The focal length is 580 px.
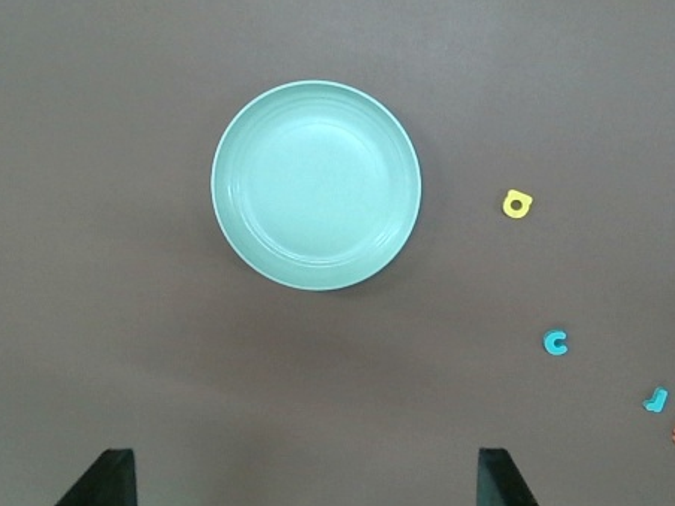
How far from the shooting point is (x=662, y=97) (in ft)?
1.718

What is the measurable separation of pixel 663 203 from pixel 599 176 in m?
0.068

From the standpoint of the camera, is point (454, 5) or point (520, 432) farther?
point (520, 432)

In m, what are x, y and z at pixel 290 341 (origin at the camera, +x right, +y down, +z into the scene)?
(-0.049, 0.091, 0.603)

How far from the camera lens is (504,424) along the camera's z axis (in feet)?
1.994

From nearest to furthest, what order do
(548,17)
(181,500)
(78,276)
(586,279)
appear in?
(548,17), (586,279), (78,276), (181,500)

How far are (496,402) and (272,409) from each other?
236mm

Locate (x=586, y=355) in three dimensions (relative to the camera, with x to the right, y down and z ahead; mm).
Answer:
(253, 105, 585)

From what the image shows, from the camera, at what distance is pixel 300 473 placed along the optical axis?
0.637 m

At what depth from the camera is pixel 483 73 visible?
53.1cm

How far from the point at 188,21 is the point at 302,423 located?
1.382ft

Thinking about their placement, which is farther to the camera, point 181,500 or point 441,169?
point 181,500

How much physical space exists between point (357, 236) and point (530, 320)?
0.637 ft

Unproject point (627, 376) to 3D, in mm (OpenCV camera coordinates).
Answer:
(297, 127, 586)

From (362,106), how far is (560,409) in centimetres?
37.1

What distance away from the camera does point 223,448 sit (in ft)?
2.090

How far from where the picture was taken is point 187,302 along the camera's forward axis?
0.602 metres

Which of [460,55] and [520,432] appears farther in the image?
[520,432]

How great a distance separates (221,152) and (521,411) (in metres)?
0.402

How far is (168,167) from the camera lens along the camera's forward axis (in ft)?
1.877

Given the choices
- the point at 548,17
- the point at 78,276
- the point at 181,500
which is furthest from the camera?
the point at 181,500

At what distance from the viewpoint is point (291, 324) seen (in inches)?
23.61

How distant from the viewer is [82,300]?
610 mm
